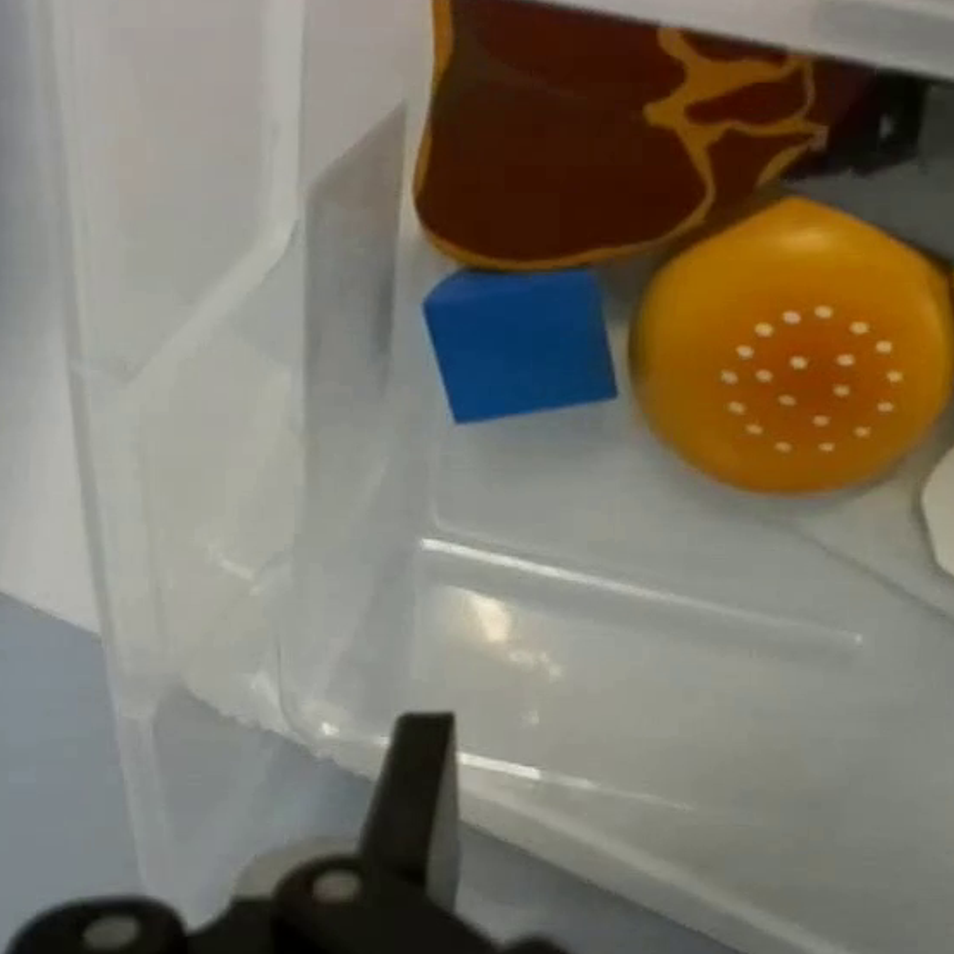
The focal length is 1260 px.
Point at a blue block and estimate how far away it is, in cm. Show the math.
Position in the image: (522, 346)
Opposite edges: (434, 352), (605, 326)
Span in the image = sqrt((605 - 434)**2 + (352 - 326)**2) = 173 px
True span ~ 3.7 cm
Depth = focal length * true span / span in the image = 1260 * 3.7 / 173 = 26.9 cm
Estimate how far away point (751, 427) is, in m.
0.273
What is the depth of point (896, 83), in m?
0.228
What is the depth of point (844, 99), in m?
0.228
